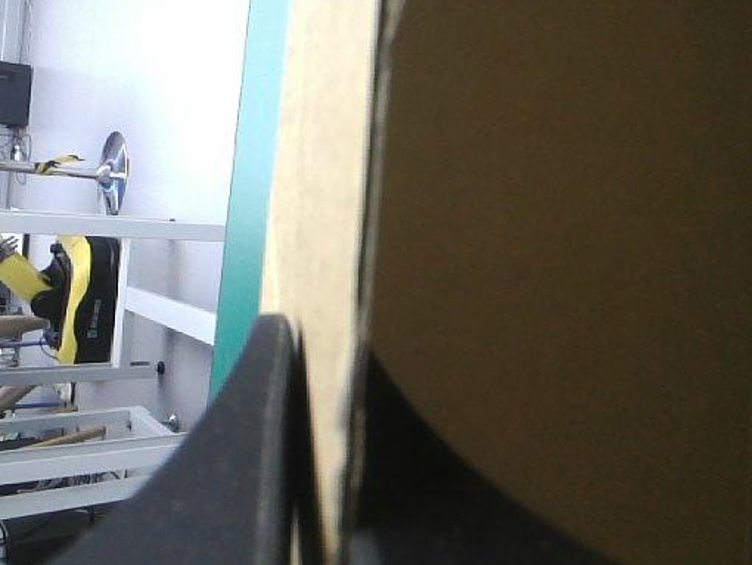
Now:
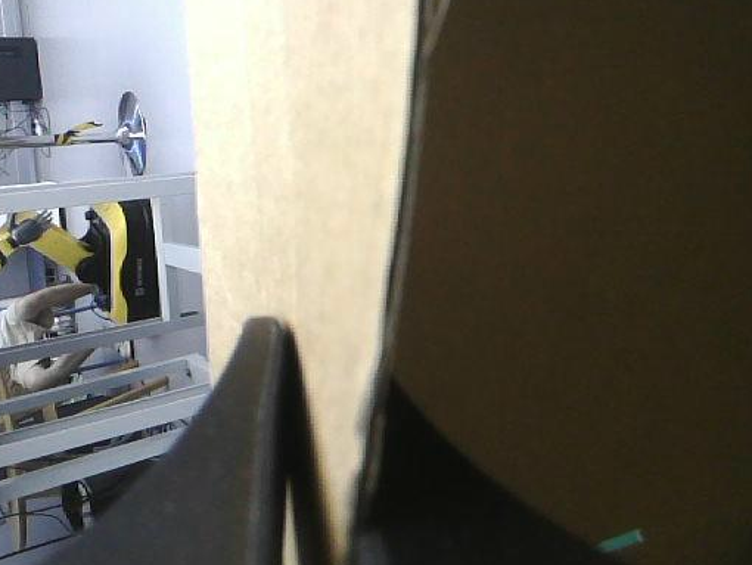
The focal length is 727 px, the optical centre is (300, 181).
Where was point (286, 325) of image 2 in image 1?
moved
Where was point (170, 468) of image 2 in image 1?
on the gripper
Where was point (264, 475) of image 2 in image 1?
on the gripper
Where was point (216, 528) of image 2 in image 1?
on the gripper
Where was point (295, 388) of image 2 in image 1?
on the gripper
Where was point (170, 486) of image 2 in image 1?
on the gripper
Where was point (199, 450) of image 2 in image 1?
on the gripper
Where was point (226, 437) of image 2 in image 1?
on the gripper
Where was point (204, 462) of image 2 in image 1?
on the gripper
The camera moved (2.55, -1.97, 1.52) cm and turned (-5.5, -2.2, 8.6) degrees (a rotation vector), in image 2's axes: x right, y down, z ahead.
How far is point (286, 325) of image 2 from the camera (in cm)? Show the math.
Same point in image 1: it moved, so can't triangulate
Estimated depth ≈ 10.7 cm
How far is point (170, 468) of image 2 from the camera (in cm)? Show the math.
Same point in image 1: it moves with the camera, so can't triangulate
Estimated depth ≈ 7.6 cm
